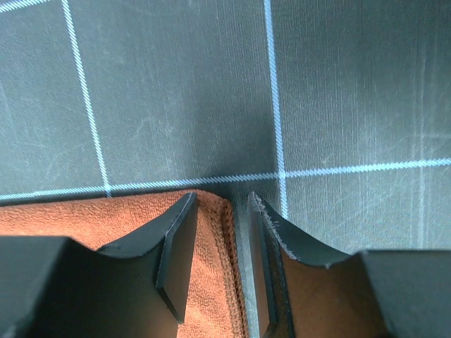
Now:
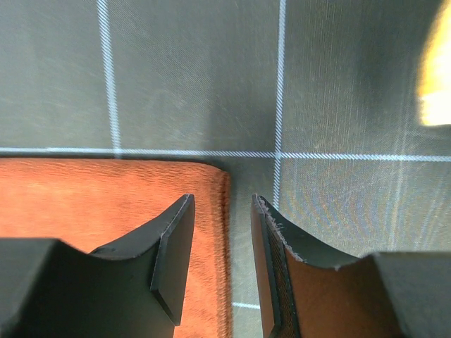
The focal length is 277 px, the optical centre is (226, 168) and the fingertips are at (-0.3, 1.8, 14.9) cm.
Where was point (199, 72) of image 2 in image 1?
[186, 95]
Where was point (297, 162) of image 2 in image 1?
[303, 180]
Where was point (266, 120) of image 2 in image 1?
[264, 138]
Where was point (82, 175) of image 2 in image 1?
[73, 219]
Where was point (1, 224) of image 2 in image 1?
out of view
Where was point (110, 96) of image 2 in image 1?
[93, 130]
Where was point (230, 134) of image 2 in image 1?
[227, 157]
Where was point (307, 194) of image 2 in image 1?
[319, 214]
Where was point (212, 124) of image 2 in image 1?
[206, 148]
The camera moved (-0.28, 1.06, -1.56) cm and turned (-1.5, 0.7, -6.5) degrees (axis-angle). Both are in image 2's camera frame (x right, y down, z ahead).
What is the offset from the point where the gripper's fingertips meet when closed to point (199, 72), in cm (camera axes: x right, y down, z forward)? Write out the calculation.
Same point in image 1: (186, 95)
Lens distortion: small, but the parallax is too slight for a reliable depth
Depth by eye ~ 15.9 cm
Right of the camera = (x - centre x) * depth / focal length = (199 - 226) * 15.9 / 277 = -1.5 cm
Down from the camera = (y - centre y) * depth / focal length = (72 - 168) * 15.9 / 277 = -5.5 cm
From the fingertips = (right, down, depth) - fingertips = (-1.5, -5.5, 15.9) - (-0.3, 1.8, 14.9) = (-1.2, -7.3, 1.0) cm
Is that point where the fingertips would close? no
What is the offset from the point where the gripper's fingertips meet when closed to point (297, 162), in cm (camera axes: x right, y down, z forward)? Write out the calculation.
Same point in image 1: (303, 180)
Lens distortion: small
Without the rotation = (303, 180) rotated by (1.5, -0.7, 6.5) degrees = (298, 181)
Shift in y = 181 - 162 = 19 px
Pixels from centre = 181 - 168 = 13 px
Depth = (focal length * move down - pixels from centre * move ahead) / shift = (277 * 1.06 - 13 * (-1.56)) / 19 = (293.62 - (-20.28)) / 19 = 313.9 / 19 = 16.5 cm
Right of the camera = (x - centre x) * depth / focal length = (297 - 226) * 16.5 / 277 = 4.2 cm
Down from the camera = (y - centre y) * depth / focal length = (162 - 168) * 16.5 / 277 = -0.4 cm
From the fingertips = (right, down, depth) - fingertips = (4.2, -0.4, 16.5) - (-0.3, 1.8, 14.9) = (4.5, -2.2, 1.6) cm
Is that point where the fingertips would close? no
